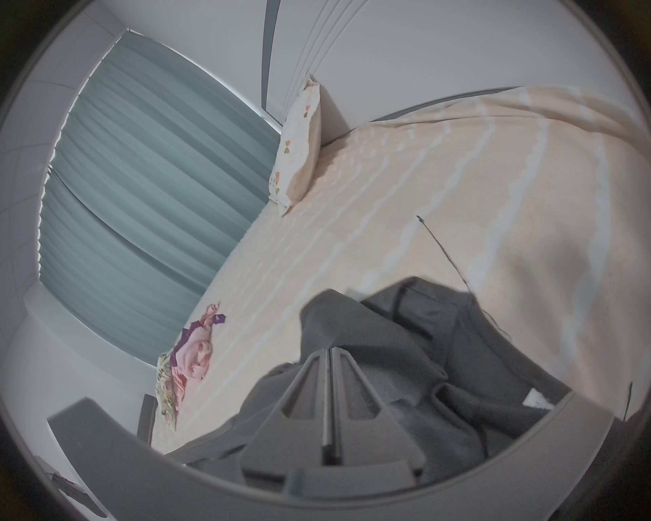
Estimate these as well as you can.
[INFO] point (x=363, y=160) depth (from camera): 35.6cm
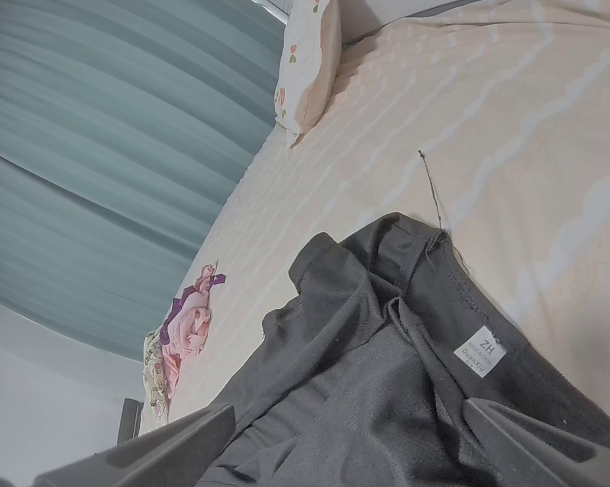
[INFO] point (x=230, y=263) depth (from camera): 61.4cm
